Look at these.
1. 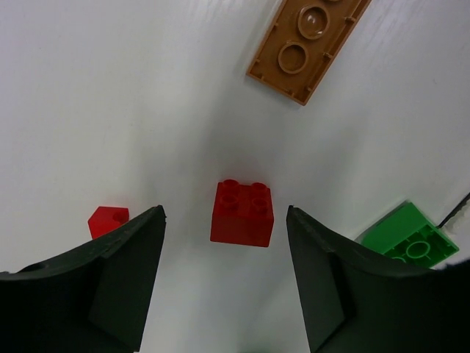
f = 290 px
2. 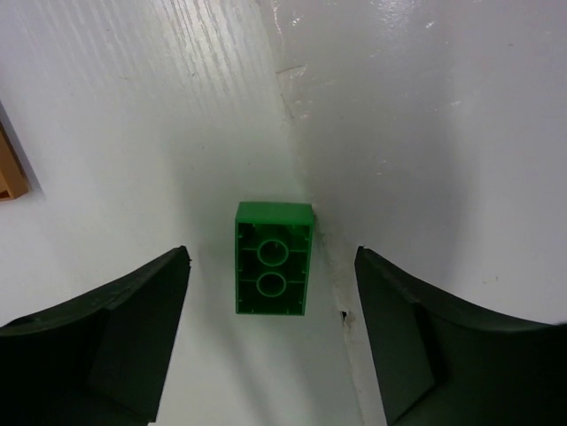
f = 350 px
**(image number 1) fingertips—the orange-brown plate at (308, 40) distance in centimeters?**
Approx. 9.0 cm

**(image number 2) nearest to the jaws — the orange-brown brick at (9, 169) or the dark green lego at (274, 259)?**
The dark green lego

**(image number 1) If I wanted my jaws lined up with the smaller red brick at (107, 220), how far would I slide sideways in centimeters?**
Left 7.1 cm

